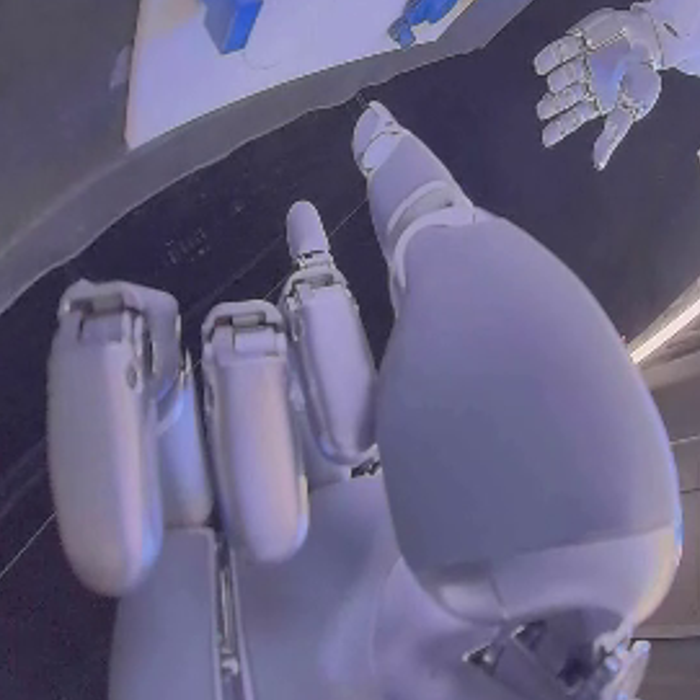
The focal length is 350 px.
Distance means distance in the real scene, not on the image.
point-to-point distance pixel (x=693, y=344)–pixel (x=566, y=189) ... 100.6 inches
distance pixel (x=262, y=272) to pixel (x=246, y=14) ... 29.2 inches
farther from lens, pixel (x=246, y=14) or pixel (x=693, y=344) ... Pixel (x=693, y=344)
distance between pixel (x=164, y=19) and pixel (x=693, y=520) ... 133.7 inches
pixel (x=693, y=520) observed depth ... 70.3 inches
extra camera distance pixel (x=262, y=272) compared to pixel (x=164, y=19) ... 28.1 inches
